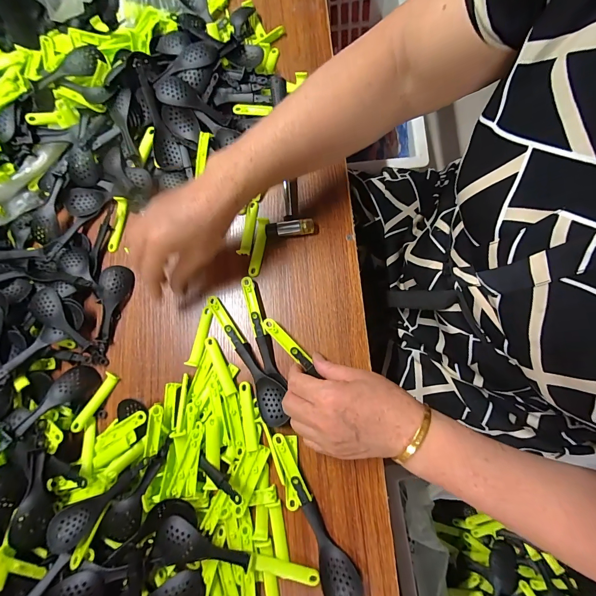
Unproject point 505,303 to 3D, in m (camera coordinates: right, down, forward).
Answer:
(0.158, 0.004, 0.245)

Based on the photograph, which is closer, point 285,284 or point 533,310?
point 533,310

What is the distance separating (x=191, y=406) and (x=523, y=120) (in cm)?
40.4

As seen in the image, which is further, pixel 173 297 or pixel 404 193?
pixel 404 193

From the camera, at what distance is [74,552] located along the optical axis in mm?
348

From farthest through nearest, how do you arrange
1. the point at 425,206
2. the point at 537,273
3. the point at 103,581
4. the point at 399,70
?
the point at 425,206 → the point at 103,581 → the point at 399,70 → the point at 537,273

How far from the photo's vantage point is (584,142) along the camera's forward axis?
180 millimetres

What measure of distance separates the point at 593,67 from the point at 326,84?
19.8 cm

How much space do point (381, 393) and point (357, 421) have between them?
0.113 feet

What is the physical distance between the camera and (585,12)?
17.1 centimetres

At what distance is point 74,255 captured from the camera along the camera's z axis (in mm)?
442

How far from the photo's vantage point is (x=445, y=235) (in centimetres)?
41.0

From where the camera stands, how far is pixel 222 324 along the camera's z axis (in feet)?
1.306

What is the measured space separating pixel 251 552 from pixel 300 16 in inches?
27.95

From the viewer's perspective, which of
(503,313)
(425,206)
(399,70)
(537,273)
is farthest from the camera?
(425,206)

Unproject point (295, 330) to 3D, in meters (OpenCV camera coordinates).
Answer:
(-0.003, 0.039, 0.393)

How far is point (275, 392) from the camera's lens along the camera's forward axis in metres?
0.376

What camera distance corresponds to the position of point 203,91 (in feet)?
1.405

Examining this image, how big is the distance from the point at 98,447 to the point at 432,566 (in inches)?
22.15

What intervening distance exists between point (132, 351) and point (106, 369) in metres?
0.039

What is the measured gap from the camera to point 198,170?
435 mm

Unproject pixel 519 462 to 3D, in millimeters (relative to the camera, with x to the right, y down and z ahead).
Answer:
(187, 139, 271)
